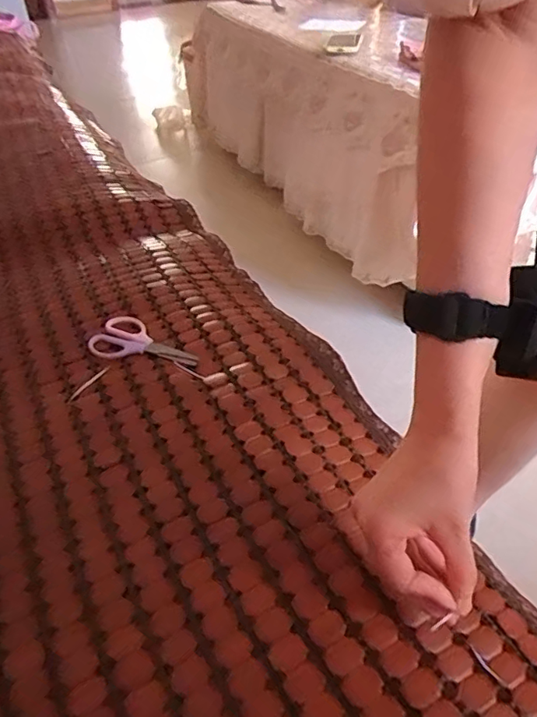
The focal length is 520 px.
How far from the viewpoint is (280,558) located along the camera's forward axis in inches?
14.31

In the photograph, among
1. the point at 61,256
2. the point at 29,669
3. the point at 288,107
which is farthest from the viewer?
the point at 288,107

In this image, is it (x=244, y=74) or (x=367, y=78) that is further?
(x=244, y=74)

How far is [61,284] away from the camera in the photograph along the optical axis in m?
0.631

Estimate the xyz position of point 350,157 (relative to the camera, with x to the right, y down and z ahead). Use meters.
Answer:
(0.182, -0.444, 1.160)

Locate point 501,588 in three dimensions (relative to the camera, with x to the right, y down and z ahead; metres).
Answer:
(0.168, 0.166, 0.378)

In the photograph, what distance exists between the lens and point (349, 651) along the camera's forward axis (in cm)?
32.3

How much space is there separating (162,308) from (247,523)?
28.6 cm

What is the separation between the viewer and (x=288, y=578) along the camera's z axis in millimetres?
354

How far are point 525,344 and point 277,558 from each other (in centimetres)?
21.3

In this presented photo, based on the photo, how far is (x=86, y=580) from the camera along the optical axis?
0.361 m

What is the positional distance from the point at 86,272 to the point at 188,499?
1.222ft

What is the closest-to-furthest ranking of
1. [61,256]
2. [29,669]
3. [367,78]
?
[29,669] → [61,256] → [367,78]

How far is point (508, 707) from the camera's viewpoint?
304 mm

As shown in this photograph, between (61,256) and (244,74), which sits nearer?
(61,256)

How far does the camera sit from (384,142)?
3.480ft

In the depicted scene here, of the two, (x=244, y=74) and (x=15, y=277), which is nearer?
(x=15, y=277)

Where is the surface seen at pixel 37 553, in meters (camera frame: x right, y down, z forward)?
(-0.166, 0.140, 0.377)

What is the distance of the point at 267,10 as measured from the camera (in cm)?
159.3

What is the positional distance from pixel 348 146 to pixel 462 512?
1016 millimetres

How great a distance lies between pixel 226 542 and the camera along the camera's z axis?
0.373 meters

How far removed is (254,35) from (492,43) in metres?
1.452

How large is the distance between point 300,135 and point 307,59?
0.166 m
